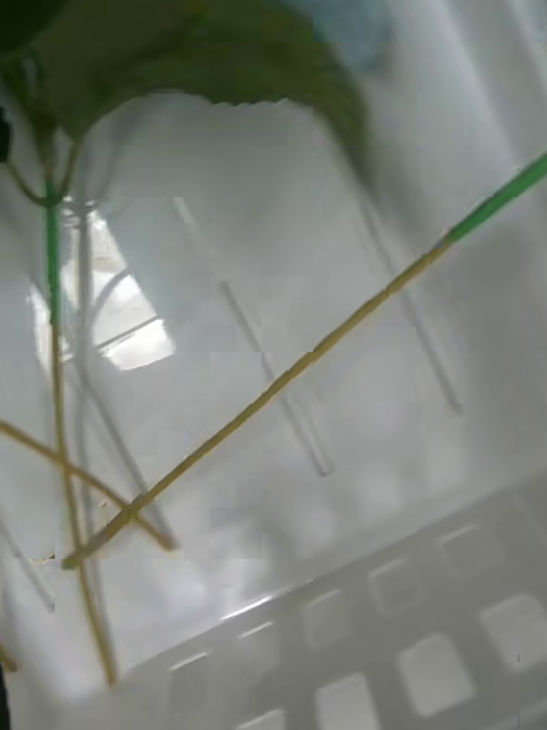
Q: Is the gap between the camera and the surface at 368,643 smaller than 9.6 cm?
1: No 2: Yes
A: 1
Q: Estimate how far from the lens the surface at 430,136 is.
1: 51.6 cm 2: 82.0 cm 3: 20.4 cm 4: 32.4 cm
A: 3
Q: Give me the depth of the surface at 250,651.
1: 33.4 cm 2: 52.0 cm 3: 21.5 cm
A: 3
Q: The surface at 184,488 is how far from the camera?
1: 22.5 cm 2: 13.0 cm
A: 1
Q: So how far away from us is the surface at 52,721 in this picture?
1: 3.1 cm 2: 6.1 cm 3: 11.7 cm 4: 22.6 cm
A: 4
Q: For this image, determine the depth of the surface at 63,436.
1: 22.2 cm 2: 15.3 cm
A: 1
